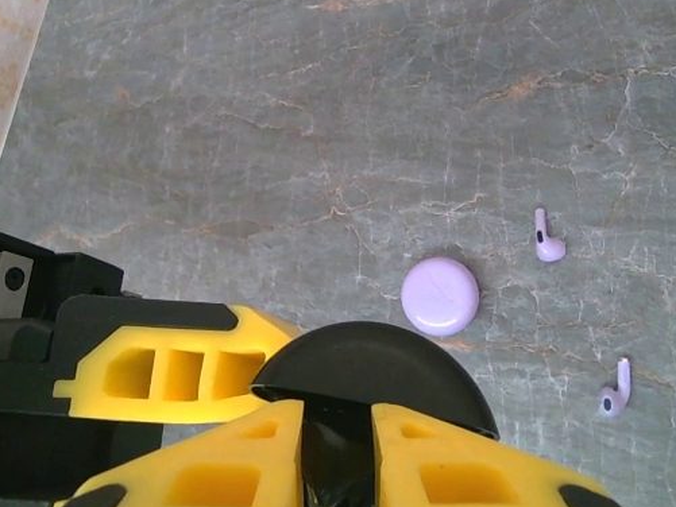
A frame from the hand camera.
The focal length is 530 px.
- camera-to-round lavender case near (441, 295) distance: 32.8 cm
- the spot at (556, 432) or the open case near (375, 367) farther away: the spot at (556, 432)
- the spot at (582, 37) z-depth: 31.5 cm
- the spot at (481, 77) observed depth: 34.3 cm
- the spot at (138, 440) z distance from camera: 15.3 cm
